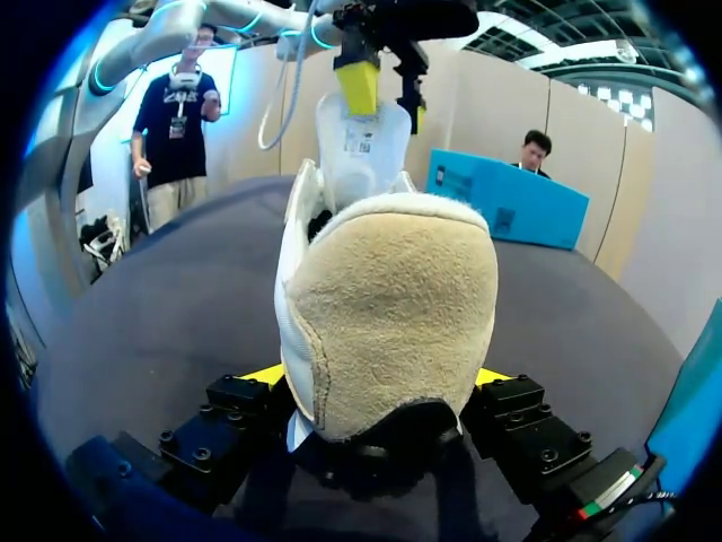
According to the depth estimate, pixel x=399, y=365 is 2.5 inches from the camera.
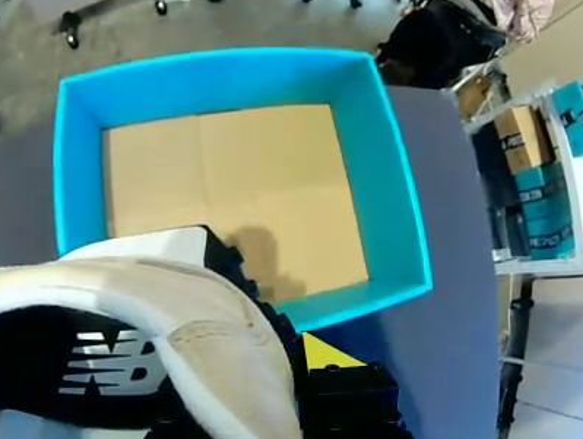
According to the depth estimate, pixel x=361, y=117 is 15.4 inches from the camera.
